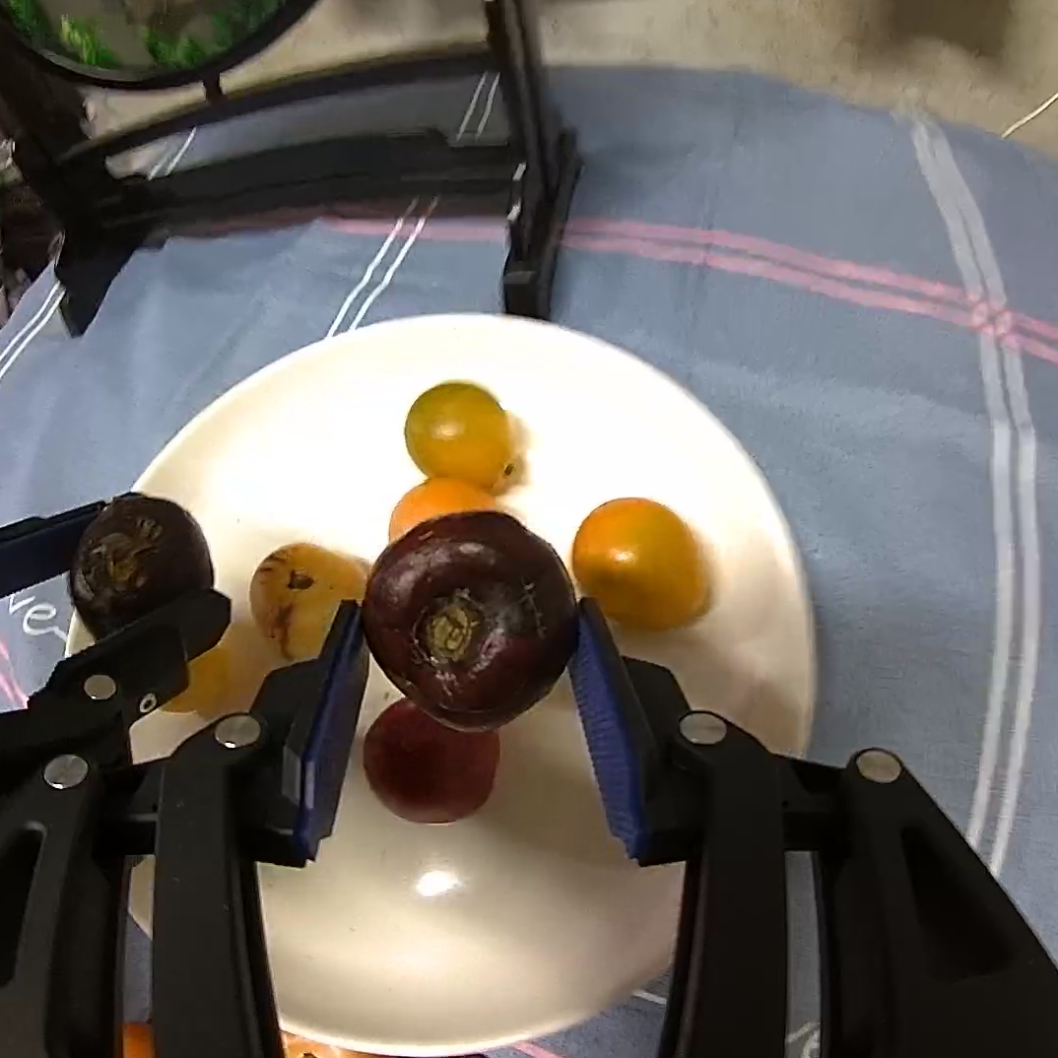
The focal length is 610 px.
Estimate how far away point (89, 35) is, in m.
0.232
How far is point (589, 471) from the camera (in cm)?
20.6
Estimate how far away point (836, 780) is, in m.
0.066
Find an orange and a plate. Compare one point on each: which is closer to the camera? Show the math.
Orange: at (635, 555), depth: about 16.4 cm
Plate: at (493, 928), depth: about 13.8 cm
Depths: 13.8 < 16.4
Closer to the camera: plate
